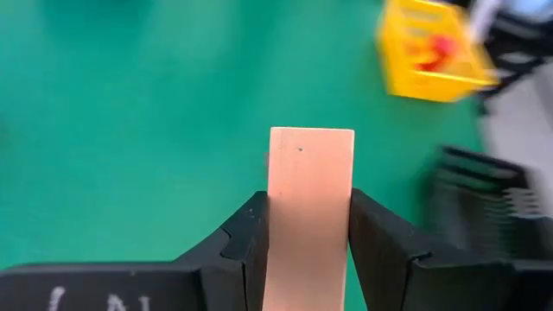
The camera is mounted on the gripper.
Along the viewing direction, how far away is the tan wooden bar @ 311,173? 3.7 inches.
Please tell me the depth of the spot at 220,195 as seen from the camera. 10.3 inches.
how far past the spot at 356,246 is the spot at 187,36, depth-wise 9.6 inches.
Along the camera's viewing axis, how much farther is the spot at 421,85 than the spot at 84,58? 2.8 inches.
What's the z-distance of the spot at 223,261 from the camera? 2.2 inches.
How far does the spot at 223,261 sit from the spot at 84,58? 12.8 inches.
i need the depth for the spot at 535,114 57.2 inches.
